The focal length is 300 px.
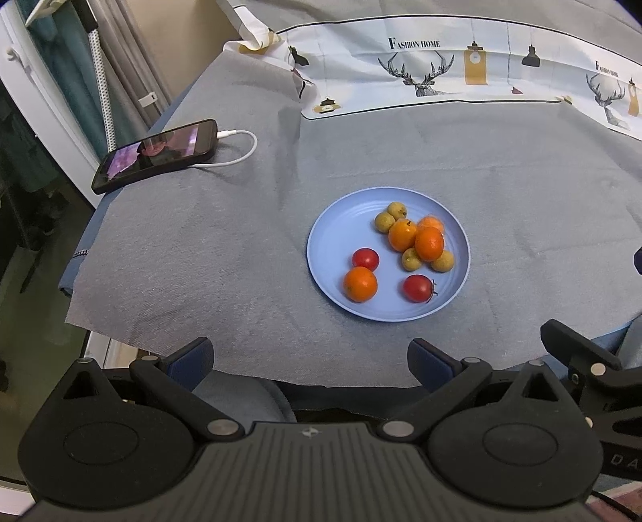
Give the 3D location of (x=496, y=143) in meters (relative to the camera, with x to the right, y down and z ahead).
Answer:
(0.347, -0.239, 0.455)

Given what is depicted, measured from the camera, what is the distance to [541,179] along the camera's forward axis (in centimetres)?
39.4

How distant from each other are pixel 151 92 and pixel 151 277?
2.273ft

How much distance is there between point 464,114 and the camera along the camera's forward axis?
507 millimetres

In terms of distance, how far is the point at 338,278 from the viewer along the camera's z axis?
1.146ft

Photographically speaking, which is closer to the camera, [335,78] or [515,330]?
[515,330]

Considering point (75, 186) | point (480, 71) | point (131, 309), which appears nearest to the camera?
point (131, 309)

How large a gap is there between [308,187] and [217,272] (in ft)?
0.79

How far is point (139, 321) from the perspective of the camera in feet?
0.69

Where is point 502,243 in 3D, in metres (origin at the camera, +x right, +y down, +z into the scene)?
(0.258, -0.035, 0.349)

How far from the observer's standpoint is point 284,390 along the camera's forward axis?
11.89 inches

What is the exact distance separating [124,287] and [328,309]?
209 millimetres

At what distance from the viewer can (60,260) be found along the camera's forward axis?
2.953ft

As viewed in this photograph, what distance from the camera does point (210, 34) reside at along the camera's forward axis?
679 mm

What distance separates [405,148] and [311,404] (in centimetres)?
43.6

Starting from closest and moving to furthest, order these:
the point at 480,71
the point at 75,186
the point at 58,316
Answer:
the point at 480,71 < the point at 75,186 < the point at 58,316

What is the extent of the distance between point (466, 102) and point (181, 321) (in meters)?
0.68

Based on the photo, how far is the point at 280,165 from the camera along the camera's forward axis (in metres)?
0.41

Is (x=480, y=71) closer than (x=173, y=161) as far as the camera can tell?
No

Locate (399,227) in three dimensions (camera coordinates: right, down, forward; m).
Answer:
(0.102, -0.050, 0.343)

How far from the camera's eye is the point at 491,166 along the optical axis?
1.405 ft

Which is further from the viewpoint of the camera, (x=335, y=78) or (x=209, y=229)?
(x=335, y=78)

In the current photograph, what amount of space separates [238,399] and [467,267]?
281 millimetres
